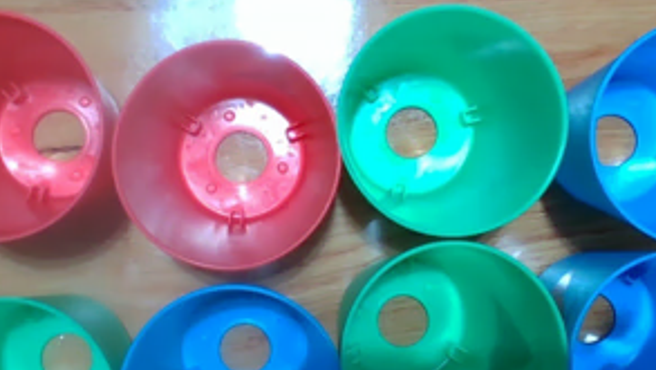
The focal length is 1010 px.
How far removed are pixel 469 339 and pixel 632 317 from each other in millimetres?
71

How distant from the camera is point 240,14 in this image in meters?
0.42

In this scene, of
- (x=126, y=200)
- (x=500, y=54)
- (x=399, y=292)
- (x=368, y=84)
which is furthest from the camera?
(x=399, y=292)

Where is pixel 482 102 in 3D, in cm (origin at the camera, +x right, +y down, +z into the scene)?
(6.2, -3.3, 41.0)

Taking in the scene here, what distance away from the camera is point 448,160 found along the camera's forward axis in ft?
1.40

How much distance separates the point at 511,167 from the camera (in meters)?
0.38

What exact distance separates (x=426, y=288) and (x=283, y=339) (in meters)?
0.06

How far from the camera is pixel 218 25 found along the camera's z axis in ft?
1.39

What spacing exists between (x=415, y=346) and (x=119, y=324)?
0.406 feet

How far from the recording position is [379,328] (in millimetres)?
427

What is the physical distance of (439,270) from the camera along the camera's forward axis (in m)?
0.42

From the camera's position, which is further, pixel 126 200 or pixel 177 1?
pixel 177 1

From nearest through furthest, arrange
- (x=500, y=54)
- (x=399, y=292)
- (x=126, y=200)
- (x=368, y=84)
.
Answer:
(x=126, y=200), (x=500, y=54), (x=368, y=84), (x=399, y=292)

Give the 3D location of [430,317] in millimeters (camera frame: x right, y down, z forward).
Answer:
(43, 56, 427)

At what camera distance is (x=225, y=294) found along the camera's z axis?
392 mm

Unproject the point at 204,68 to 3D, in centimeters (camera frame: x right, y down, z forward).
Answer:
(-4.4, -4.2, 35.9)

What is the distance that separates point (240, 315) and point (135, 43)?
122mm

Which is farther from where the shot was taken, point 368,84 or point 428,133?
point 428,133

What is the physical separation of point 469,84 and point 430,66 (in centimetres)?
1.7

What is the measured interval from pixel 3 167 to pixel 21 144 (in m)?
0.01

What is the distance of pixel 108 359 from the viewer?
1.110ft

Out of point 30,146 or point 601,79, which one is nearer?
point 601,79

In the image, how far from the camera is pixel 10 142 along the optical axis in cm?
42.0
